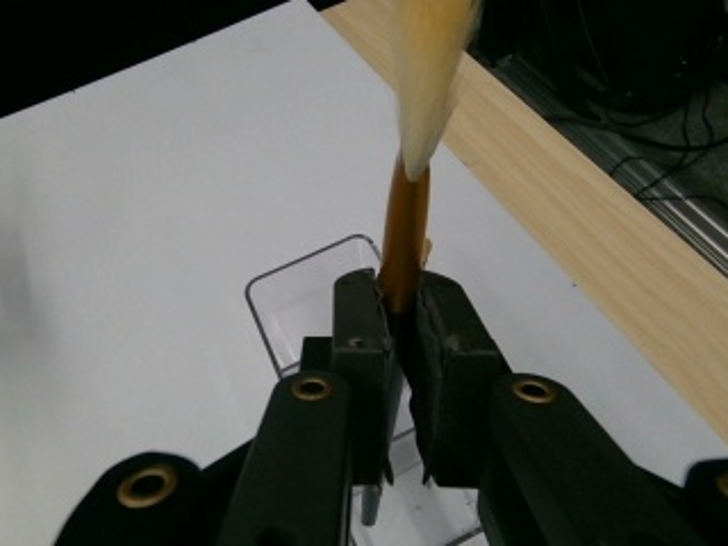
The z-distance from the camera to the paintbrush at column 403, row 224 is 0.091 m.
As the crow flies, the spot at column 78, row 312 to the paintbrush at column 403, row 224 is 0.323 m.
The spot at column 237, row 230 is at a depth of 0.363 m.
